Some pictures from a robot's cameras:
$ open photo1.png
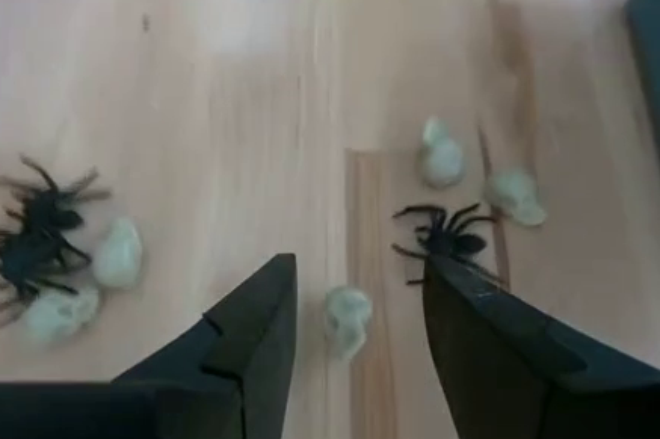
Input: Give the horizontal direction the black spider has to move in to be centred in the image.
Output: Left.
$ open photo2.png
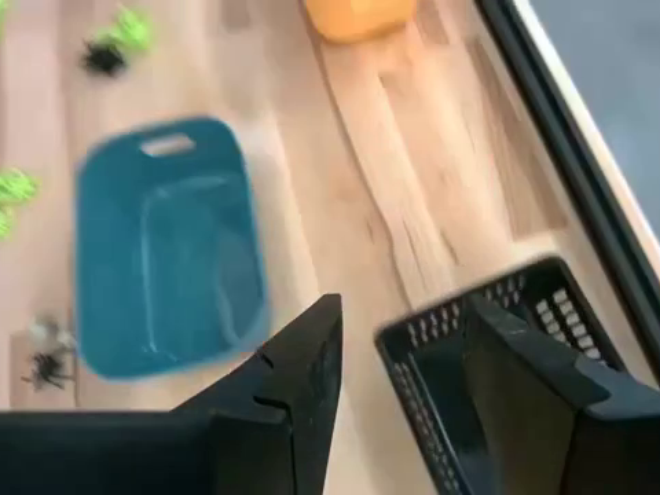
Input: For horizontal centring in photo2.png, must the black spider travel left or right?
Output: Right.
